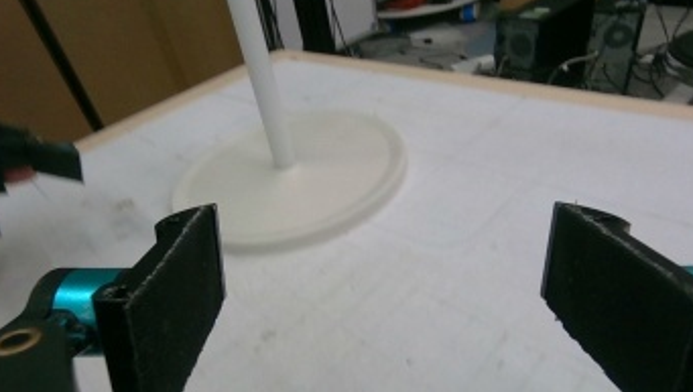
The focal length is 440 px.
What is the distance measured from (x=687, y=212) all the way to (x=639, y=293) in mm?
252

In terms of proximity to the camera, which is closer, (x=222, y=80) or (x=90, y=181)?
(x=90, y=181)

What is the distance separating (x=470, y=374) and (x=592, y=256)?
0.142 metres

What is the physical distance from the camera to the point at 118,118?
198.0 centimetres

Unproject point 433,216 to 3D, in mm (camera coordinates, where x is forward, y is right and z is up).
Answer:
(314, 62, -15)

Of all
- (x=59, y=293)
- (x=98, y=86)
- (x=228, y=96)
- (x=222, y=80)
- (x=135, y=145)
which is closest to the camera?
(x=59, y=293)

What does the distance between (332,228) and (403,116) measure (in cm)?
19.0

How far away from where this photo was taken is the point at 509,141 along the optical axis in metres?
0.378

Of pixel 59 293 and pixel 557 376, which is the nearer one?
pixel 59 293

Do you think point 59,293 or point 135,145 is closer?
point 59,293

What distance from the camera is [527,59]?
1583mm

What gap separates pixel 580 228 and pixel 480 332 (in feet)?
0.500

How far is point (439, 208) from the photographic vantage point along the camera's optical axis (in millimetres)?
320

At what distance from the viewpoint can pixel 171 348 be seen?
0.248ft

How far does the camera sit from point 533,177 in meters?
0.329

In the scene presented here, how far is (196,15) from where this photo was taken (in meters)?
2.053

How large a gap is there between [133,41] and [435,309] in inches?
81.67

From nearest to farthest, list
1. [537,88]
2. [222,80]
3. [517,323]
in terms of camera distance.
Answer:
[517,323]
[537,88]
[222,80]

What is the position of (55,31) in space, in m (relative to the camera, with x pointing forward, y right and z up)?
(1.733, -1.148, 0.651)

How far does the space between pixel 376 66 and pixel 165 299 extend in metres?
0.571

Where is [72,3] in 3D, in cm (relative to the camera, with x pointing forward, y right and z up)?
(174.4, -108.7, 76.5)

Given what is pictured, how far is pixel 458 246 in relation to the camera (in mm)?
284

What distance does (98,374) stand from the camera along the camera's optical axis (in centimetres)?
25.0
